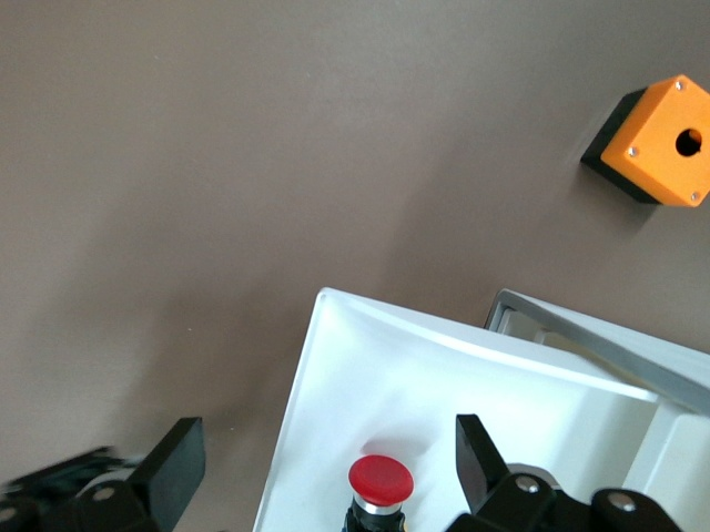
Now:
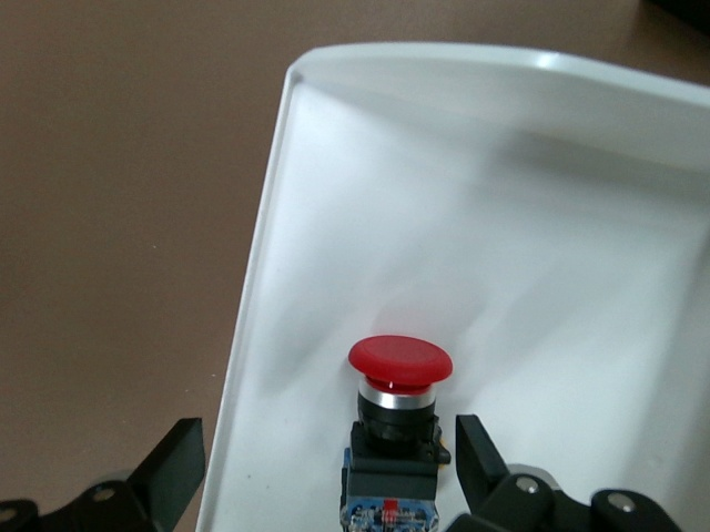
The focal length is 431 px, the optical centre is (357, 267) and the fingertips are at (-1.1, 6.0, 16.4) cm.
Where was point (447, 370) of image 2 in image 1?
[409, 491]
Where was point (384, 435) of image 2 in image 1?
[368, 527]
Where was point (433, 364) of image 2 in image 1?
[401, 488]
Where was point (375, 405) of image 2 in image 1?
[364, 510]
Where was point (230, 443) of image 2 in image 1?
[266, 519]
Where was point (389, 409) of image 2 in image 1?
[373, 514]
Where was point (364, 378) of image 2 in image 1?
[357, 493]
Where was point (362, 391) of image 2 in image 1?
[356, 498]
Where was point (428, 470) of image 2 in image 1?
out of view
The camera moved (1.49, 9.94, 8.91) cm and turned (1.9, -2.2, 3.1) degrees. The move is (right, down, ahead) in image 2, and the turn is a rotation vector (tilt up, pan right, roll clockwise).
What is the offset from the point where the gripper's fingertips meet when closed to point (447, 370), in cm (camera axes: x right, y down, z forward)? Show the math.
Match in image 1: (409, 491)
Lens distortion: small
With the camera's turn undone = (409, 491) rotated by (-1.9, 2.2, -3.1) degrees = (440, 507)
Shift in y = 507 − 370 = 137 px
Pixels from centre = 507 − 267 = 240 px
Depth = (focal length × move down − pixels from centre × move ahead) ÷ shift = (431 × 9.94 − 240 × 8.91) ÷ 137 = (4284.14 − 2138.4) ÷ 137 = 2145.74 ÷ 137 = 15.7 cm
Right of the camera = (x − centre x) × depth ÷ focal length = (447 − 357) × 15.7 ÷ 431 = 3.3 cm
Down from the camera = (y − centre y) × depth ÷ focal length = (370 − 267) × 15.7 ÷ 431 = 3.8 cm
Offset = (right, down, depth) − fingertips = (3.3, 3.8, 15.7) − (-1.1, 6.0, 16.4) = (4.4, -2.2, -0.7) cm
If I closed now, would that point be between the fingertips? no
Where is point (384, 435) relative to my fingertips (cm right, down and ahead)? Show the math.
Match in image 1: (368, 527)
Lens distortion: small
With the camera's turn undone = (368, 527) rotated by (-1.9, 2.2, -3.1) degrees = (400, 546)
Shift in y = 546 − 435 = 111 px
Pixels from centre = 546 − 267 = 279 px
Depth = (focal length × move down − pixels from centre × move ahead) ÷ shift = (431 × 9.94 − 279 × 8.91) ÷ 111 = (4284.14 − 2485.89) ÷ 111 = 1798.25 ÷ 111 = 16.2 cm
Right of the camera = (x − centre x) × depth ÷ focal length = (384 − 357) × 16.2 ÷ 431 = 1.0 cm
Down from the camera = (y − centre y) × depth ÷ focal length = (435 − 267) × 16.2 ÷ 431 = 6.3 cm
Offset = (right, down, depth) − fingertips = (1.0, 6.3, 16.2) − (-1.1, 6.0, 16.4) = (2.1, 0.3, -0.2) cm
If I closed now, would that point be between the fingertips? maybe
